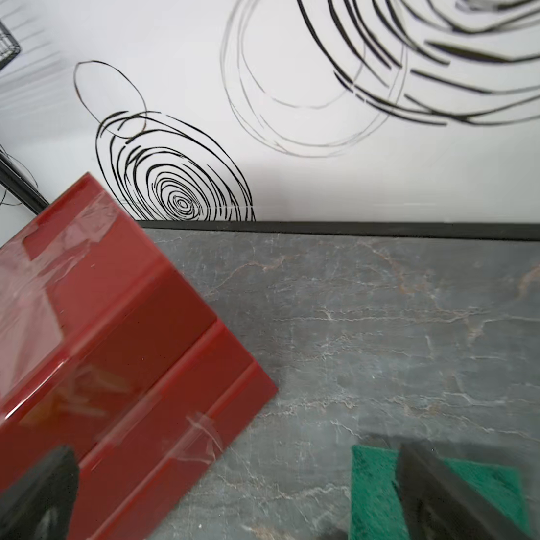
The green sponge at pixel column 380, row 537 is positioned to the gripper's right.
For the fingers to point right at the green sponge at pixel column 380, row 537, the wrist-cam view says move down.
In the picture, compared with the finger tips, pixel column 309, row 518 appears lower.
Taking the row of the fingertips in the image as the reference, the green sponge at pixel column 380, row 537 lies below it.
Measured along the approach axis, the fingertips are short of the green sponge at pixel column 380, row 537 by 8 cm.
